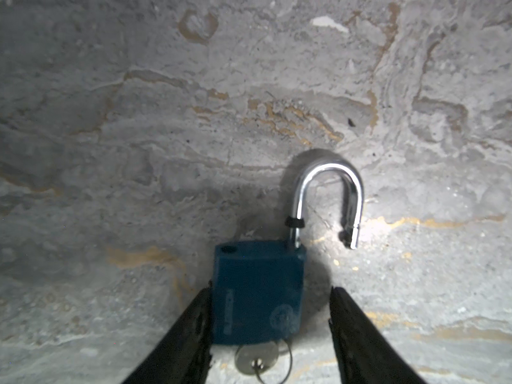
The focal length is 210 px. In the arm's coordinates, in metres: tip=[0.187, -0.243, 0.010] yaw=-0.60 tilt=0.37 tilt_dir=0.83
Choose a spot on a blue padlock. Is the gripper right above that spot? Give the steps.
Blue padlock: at (258, 269)
Spot straight below the gripper: (272, 304)
Offset right in the image: about -0.005 m
Offset up in the image: about 0.020 m
Image right, in the arm's axes = (cos(yaw), sin(yaw)) = (cos(-0.60), sin(-0.60)) = (0.825, -0.565)
Image up, in the arm's axes = (-sin(yaw), cos(yaw)) = (0.565, 0.825)
Move = offset right * image right + offset up * image up = -0.005 * (0.825, -0.565) + 0.020 * (0.565, 0.825) = (0.007, 0.019) m
Goal = tip + move = (0.187, -0.243) + (0.007, 0.019) = (0.194, -0.224) m
Length of the move = sqrt(0.007^2 + 0.019^2) = 0.02025 m
Lined up (within 0.02 m)? 0.02025 >= 0.02, so no
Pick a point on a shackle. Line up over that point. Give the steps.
Shackle: at (329, 163)
Spot straight below the gripper: (272, 304)
Offset right in the image: about 0.025 m
Offset up in the image: about 0.057 m
Image right, in the arm's axes = (cos(yaw), sin(yaw)) = (cos(-0.60), sin(-0.60)) = (0.825, -0.565)
Image up, in the arm's axes = (-sin(yaw), cos(yaw)) = (0.565, 0.825)
Move = offset right * image right + offset up * image up = 0.025 * (0.825, -0.565) + 0.057 * (0.565, 0.825) = (0.053, 0.033) m
Goal = tip + move = (0.187, -0.243) + (0.053, 0.033) = (0.240, -0.210) m
Length of the move = sqrt(0.053^2 + 0.033^2) = 0.062 m
Lined up to begin with (within 0.02 m)? 0.062 >= 0.02, so no
